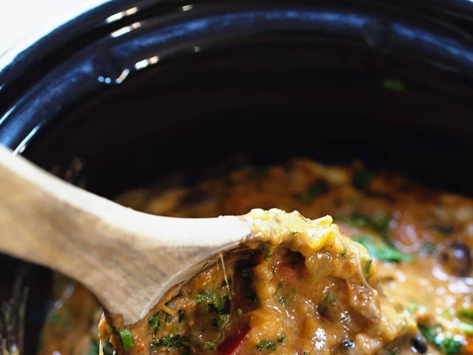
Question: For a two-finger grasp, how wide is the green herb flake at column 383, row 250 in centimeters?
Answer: 1.1 cm

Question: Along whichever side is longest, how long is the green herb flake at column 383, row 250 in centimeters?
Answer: 2.4 cm

